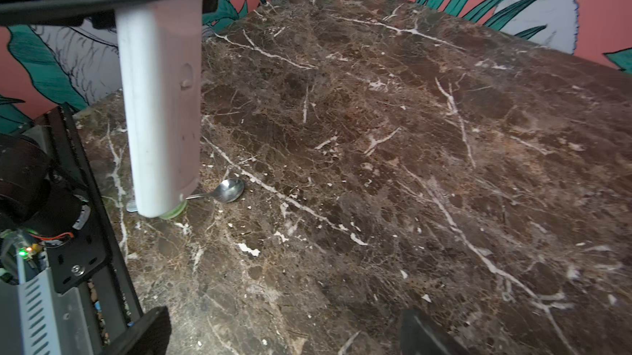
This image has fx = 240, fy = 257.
The left/right gap between the gripper fingers and the small metal spoon at (231, 189) measures 2.6 in to the left.
Projected onto the approach axis, the distance from the fingertips to the small metal spoon at (231, 189) comes to 9.3 in.
